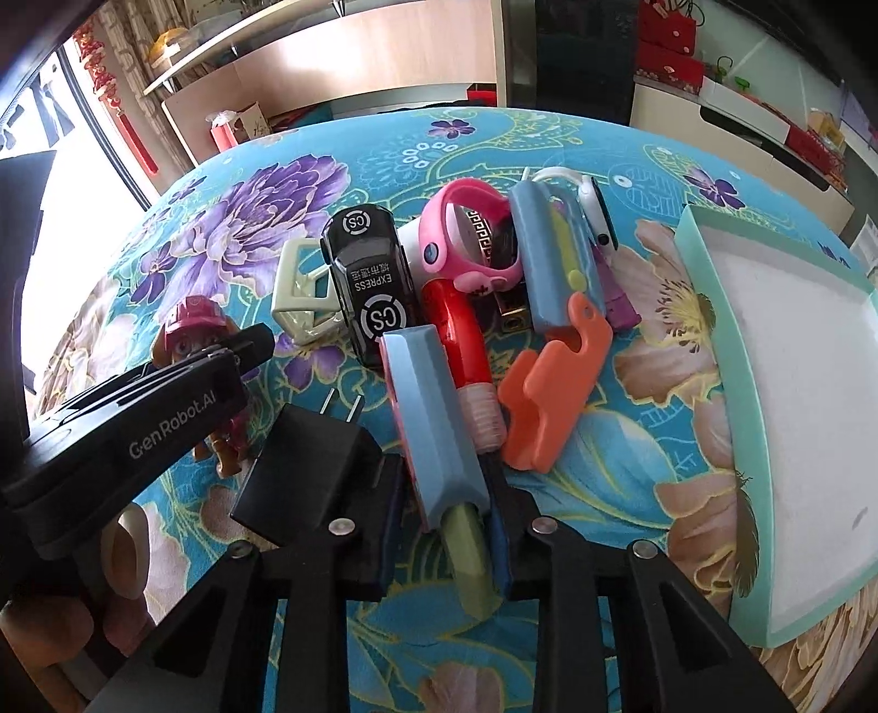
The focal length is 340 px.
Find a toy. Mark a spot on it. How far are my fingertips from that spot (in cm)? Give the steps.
Where the fingertips would meet: pixel (440, 469), depth ≈ 12.9 cm
Toy: pixel (364, 256), depth ≈ 12.4 cm
Forward = object depth - fingertip depth = 12.4 - 12.9 = -0.5 cm
Right of the fingertips ≈ -3.0 cm
Down from the fingertips ≈ -8.4 cm
Straight-line distance = √(forward² + right² + down²) = √((-0.5)² + (-3.0)² + (-8.4)²) = 8.9 cm
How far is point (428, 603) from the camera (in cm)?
10.2
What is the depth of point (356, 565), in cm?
6.7
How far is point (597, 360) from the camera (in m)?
0.12
